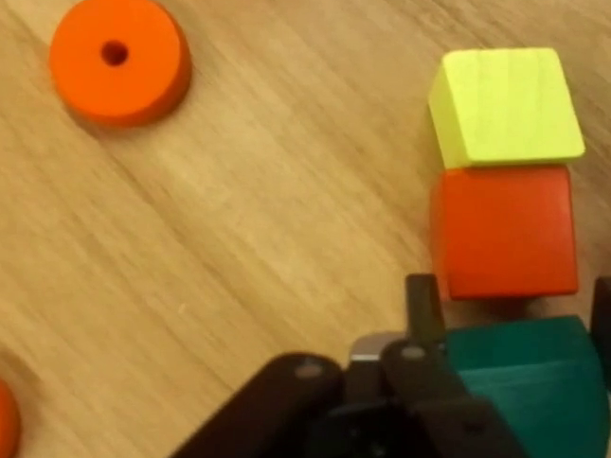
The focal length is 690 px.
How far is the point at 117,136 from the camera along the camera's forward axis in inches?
8.08

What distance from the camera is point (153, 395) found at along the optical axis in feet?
0.645

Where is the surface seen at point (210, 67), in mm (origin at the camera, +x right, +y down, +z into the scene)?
(-27, -47, 206)

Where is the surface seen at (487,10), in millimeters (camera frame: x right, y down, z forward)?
(54, -65, 202)

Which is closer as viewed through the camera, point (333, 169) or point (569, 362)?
point (569, 362)

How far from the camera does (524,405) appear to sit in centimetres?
15.2

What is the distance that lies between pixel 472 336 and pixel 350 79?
84 mm

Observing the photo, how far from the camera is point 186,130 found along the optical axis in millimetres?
204

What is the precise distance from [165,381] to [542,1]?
15.5 cm

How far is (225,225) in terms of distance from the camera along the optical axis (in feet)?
0.658

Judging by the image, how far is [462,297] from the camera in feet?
0.545

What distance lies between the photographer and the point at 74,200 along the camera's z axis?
0.204 metres

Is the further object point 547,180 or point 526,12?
point 526,12

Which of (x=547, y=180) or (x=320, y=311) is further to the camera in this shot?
(x=320, y=311)

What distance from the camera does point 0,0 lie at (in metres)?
0.212

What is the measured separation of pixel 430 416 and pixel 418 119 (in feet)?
0.391

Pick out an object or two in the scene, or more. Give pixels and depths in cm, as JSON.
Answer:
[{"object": "orange block", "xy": [507, 231], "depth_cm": 16.6}, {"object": "green block", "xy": [539, 396], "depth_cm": 15.2}, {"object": "yellow block", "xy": [513, 107], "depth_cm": 16.4}]

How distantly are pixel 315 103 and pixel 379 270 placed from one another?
52 mm
